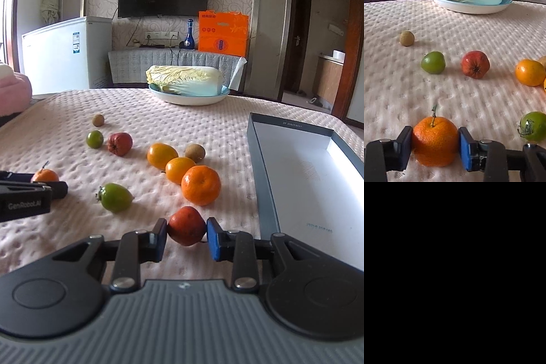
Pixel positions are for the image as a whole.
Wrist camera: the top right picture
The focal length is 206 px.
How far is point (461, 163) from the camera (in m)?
0.152
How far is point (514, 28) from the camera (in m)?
0.374
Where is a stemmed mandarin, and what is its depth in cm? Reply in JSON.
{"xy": [435, 144], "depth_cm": 12.9}
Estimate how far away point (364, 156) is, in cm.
8.4
